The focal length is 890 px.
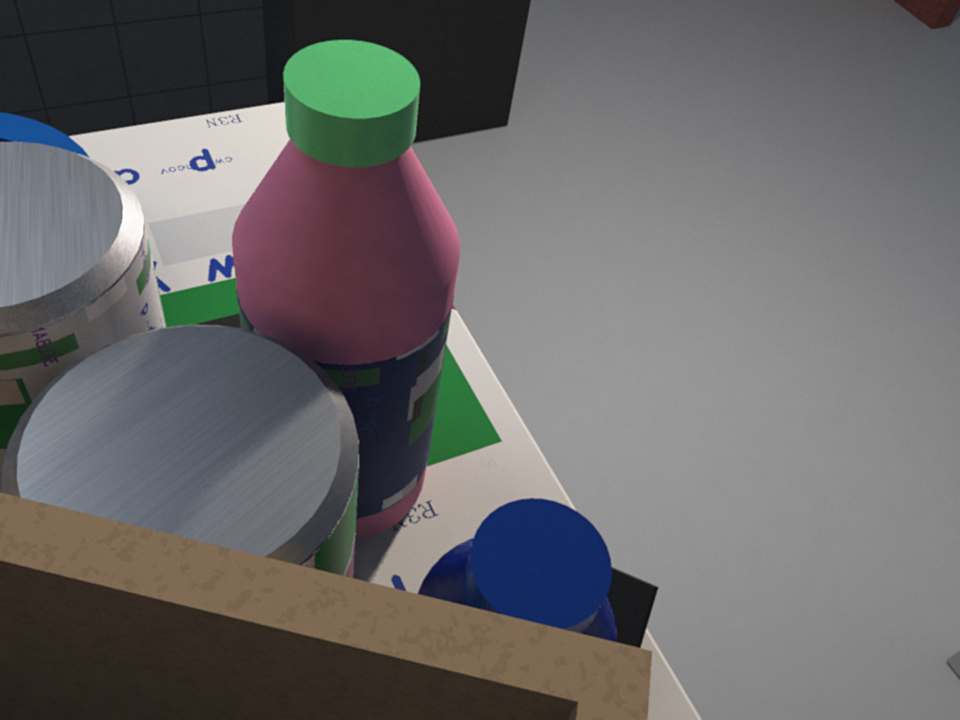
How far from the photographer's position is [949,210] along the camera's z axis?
5.495 ft

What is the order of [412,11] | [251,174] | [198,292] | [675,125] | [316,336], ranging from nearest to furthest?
[316,336] < [198,292] < [251,174] < [412,11] < [675,125]

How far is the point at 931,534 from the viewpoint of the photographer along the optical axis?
119.9cm

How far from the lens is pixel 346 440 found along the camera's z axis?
7.77 inches

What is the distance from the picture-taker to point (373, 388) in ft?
0.78

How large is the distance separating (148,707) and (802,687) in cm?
104.6

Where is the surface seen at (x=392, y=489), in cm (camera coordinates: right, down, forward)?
(-2.8, 4.2, 28.6)

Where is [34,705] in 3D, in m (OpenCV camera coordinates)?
(-0.077, 0.060, 0.154)

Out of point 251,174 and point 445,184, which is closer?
point 251,174

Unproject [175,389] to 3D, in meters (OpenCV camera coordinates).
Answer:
(-0.068, 0.007, 0.198)

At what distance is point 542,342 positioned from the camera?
1326mm

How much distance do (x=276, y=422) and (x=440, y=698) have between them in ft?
0.32

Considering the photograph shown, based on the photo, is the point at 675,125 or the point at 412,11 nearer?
the point at 412,11

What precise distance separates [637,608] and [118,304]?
0.17m

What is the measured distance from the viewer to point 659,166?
5.386ft

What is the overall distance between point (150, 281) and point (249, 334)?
0.04 metres

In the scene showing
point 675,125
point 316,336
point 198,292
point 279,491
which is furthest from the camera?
point 675,125

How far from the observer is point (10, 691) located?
5.90 inches

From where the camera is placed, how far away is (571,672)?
4.24 inches

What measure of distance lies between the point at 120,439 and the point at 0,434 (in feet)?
0.17

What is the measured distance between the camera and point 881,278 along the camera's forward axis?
1.52 metres

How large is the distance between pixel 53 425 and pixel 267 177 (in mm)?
76
